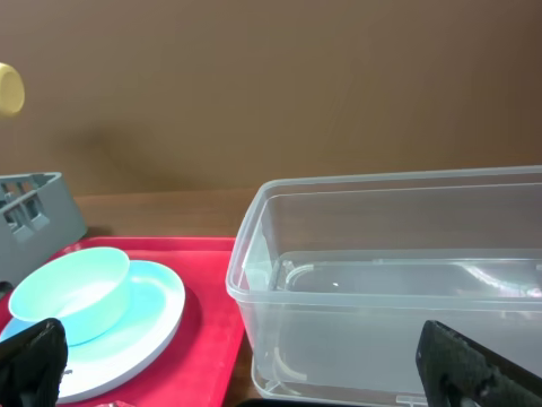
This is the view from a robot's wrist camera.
Along the camera's viewing axis, the surface at (270, 115) is 576 mm out.
Of the pair the surface at (521, 243) and the surface at (174, 67), the one farther out is the surface at (174, 67).
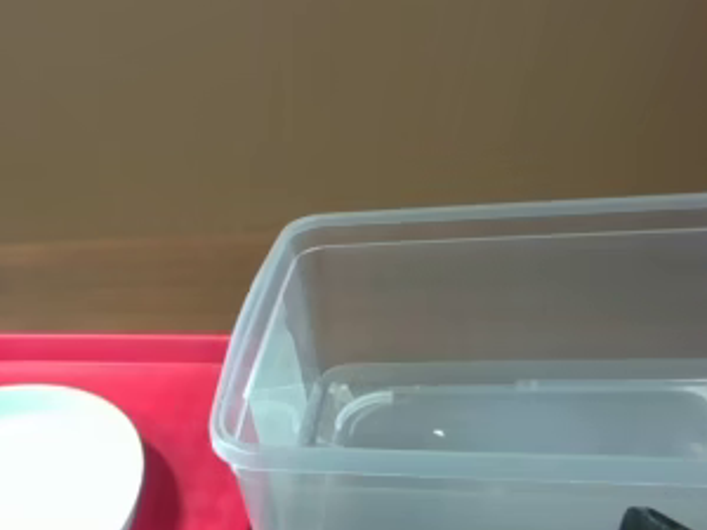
Along the camera's viewing axis, the surface at (404, 147) is 593 mm out.
Of the pair the surface at (609, 81) and the surface at (566, 290), the one farther out is the surface at (609, 81).
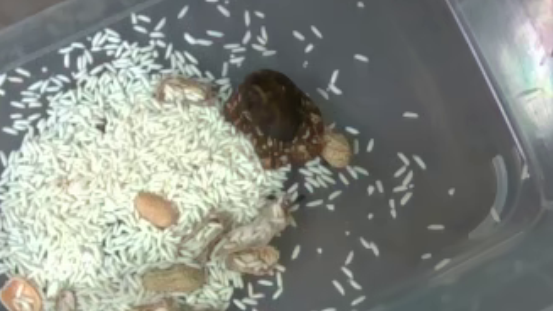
Along the camera's viewing axis, the surface at (415, 146) is 244 mm out.
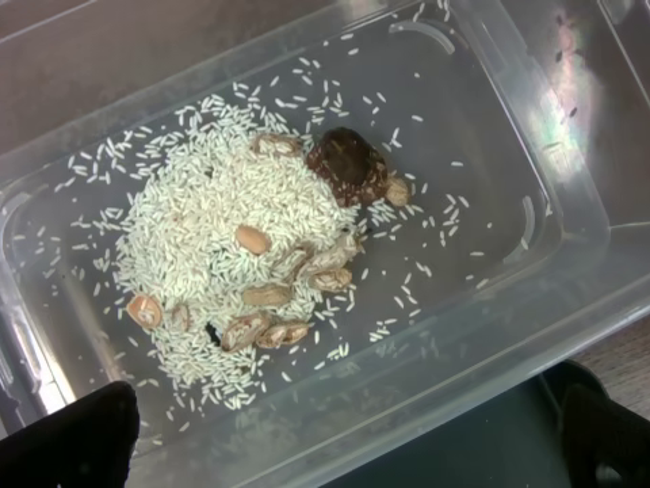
Along the camera's viewing axis, the surface at (209, 285) is 233 mm out.
